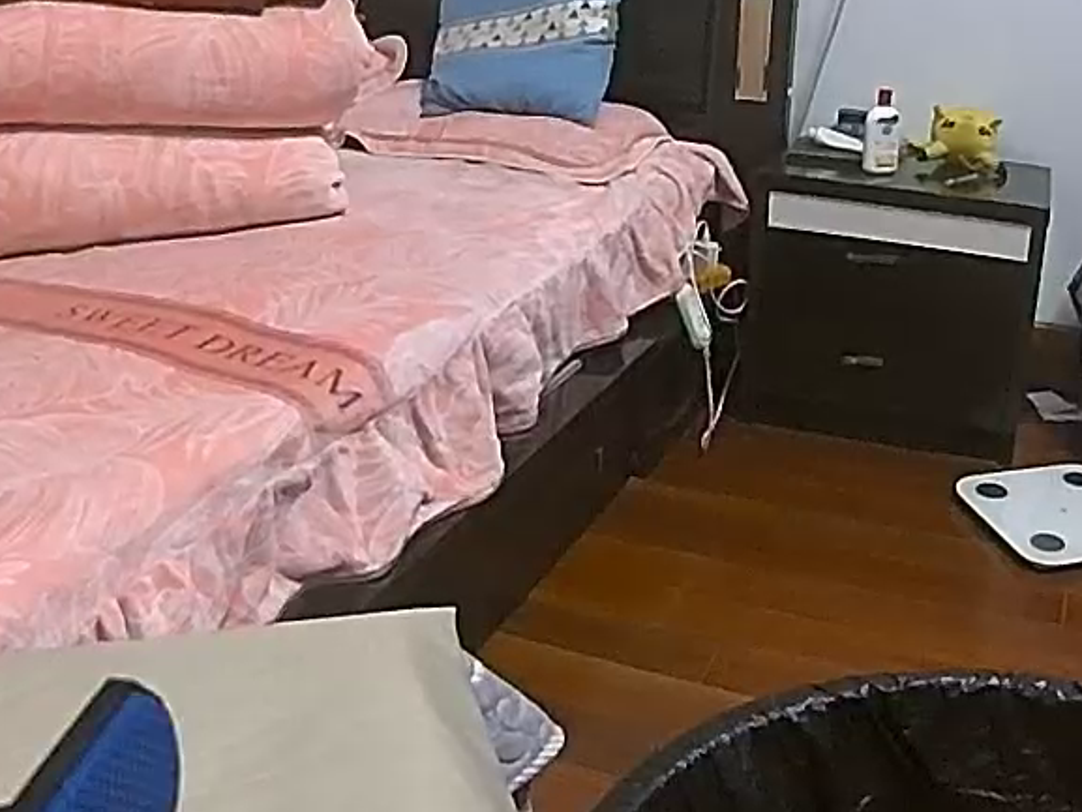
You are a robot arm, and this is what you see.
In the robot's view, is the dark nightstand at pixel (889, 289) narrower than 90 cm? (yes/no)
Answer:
Yes.
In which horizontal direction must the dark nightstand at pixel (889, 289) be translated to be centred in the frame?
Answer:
Left.
